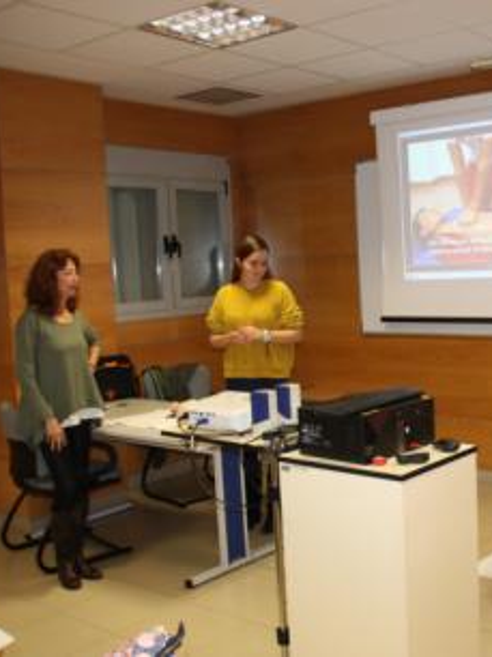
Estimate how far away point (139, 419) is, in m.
4.06
